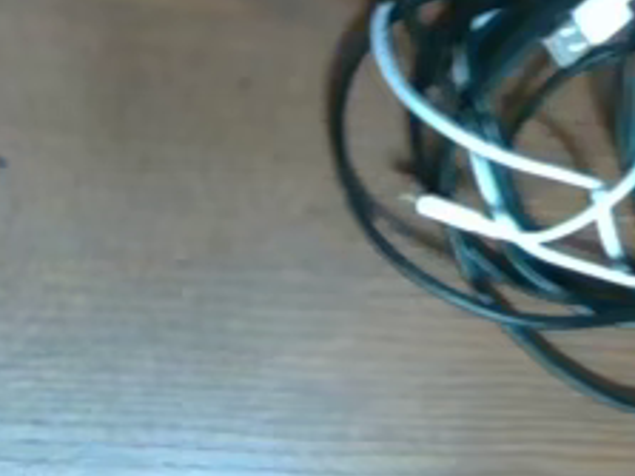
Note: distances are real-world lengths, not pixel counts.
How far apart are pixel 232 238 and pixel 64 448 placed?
75 mm

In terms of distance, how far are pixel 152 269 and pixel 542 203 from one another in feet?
0.406

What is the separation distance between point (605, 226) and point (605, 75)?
2.02 inches

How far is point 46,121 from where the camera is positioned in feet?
0.888

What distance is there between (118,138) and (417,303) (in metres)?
0.101

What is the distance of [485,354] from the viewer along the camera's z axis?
29.5 cm

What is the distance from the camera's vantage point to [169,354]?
27.8 centimetres

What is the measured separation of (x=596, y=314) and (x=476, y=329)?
0.127 feet

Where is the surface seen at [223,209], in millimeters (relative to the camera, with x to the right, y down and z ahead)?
(-26, -8, 280)

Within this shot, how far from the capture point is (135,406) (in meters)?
0.277

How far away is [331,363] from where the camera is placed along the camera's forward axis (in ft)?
0.940

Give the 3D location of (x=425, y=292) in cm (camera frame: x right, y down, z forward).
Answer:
(3.5, 1.7, 29.1)

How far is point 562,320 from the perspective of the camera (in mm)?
291

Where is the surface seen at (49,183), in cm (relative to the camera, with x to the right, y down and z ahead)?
(-7.3, -1.5, 27.1)

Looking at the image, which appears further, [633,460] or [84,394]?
[633,460]

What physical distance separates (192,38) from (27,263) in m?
0.078

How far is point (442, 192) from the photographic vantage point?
281mm

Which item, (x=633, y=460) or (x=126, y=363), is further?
(x=633, y=460)

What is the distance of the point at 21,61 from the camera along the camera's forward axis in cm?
26.9

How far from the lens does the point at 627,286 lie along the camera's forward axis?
293 mm
